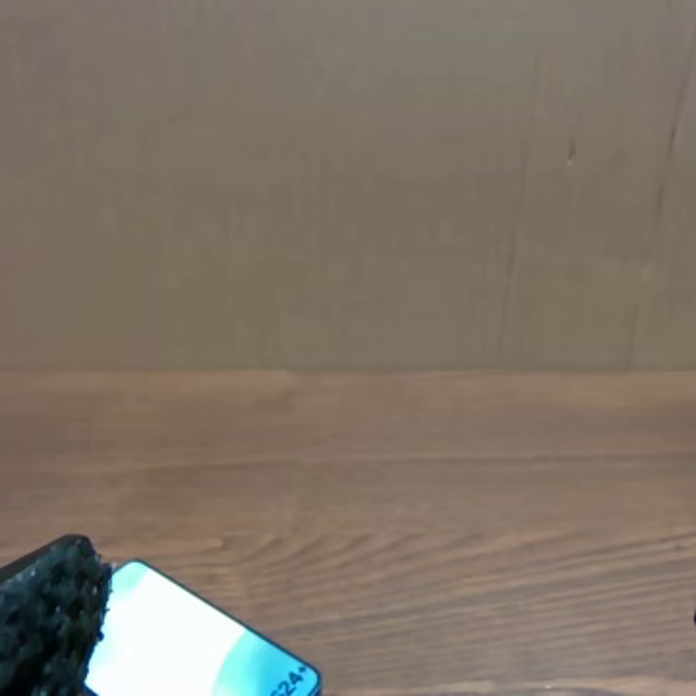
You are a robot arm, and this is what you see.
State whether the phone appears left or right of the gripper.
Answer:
left
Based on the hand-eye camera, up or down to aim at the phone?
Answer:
down
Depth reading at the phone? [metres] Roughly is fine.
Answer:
approximately 0.35 m
